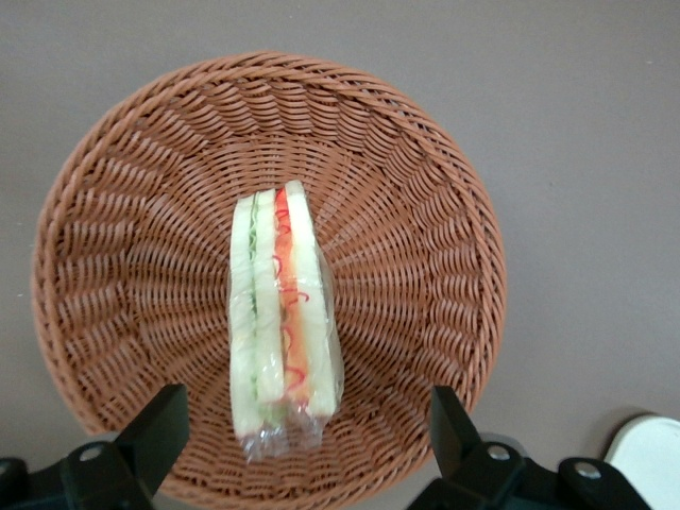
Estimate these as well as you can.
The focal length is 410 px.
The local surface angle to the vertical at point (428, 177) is 23°.
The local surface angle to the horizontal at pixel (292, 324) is 30°.
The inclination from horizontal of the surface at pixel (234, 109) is 64°.
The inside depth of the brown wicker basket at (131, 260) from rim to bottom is 4.8cm.
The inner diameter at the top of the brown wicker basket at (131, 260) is 27.1cm.
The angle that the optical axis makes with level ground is 84°.
